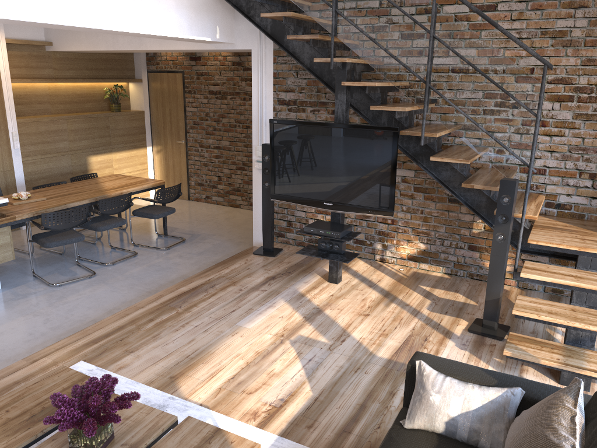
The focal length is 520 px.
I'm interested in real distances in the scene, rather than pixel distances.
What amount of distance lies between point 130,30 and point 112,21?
201 mm

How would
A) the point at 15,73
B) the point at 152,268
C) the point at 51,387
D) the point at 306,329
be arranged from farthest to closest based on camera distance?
the point at 15,73
the point at 152,268
the point at 306,329
the point at 51,387

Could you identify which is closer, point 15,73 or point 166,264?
point 166,264

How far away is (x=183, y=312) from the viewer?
14.0 ft

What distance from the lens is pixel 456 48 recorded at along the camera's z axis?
3.75 metres

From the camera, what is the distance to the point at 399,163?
5164mm

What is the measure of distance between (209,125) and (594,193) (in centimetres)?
573

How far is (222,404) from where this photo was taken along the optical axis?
3.09m

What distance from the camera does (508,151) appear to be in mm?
3759

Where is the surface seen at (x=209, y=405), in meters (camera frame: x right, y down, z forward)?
(-0.53, 1.03, 3.08)

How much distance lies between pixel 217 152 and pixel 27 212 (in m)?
3.69

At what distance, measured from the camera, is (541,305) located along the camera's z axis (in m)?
3.64

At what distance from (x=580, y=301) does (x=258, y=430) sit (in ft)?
8.01

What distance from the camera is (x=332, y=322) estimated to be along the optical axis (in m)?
4.15

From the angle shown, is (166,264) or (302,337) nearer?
(302,337)

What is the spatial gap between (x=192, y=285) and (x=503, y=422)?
3236 mm

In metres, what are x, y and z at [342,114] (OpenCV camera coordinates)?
(0.38, -1.02, 4.46)

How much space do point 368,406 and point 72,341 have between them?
7.71 ft

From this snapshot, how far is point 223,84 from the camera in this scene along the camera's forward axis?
7.99 metres

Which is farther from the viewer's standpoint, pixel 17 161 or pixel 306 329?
pixel 17 161

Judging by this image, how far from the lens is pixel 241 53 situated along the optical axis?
25.3 ft

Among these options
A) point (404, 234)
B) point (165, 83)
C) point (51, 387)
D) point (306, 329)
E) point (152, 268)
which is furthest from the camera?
point (165, 83)

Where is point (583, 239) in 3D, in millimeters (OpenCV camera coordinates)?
(2162, 57, 3924)
